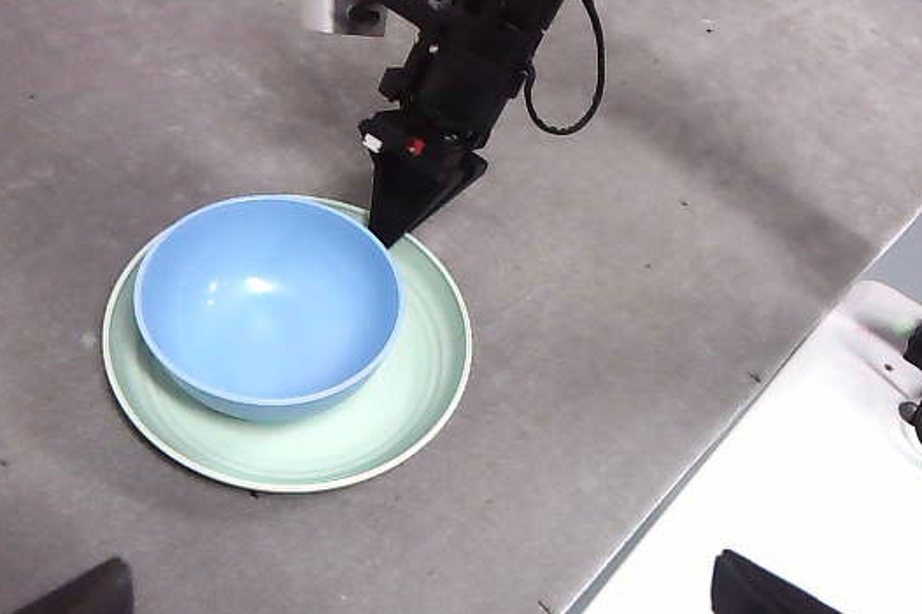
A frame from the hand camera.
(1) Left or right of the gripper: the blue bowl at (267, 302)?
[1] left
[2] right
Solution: [1] left
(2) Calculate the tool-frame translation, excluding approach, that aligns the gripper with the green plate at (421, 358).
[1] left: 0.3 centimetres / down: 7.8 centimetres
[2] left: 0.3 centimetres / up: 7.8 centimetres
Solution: [1] left: 0.3 centimetres / down: 7.8 centimetres
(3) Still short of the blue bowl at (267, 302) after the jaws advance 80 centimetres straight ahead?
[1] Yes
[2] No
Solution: [2] No
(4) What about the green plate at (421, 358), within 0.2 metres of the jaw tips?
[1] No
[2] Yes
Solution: [1] No
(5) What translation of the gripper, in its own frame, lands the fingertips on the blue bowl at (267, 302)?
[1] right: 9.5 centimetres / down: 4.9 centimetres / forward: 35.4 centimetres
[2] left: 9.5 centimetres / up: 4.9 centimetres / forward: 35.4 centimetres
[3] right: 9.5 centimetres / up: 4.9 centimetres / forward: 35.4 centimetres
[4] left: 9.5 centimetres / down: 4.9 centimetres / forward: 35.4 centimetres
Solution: [4] left: 9.5 centimetres / down: 4.9 centimetres / forward: 35.4 centimetres
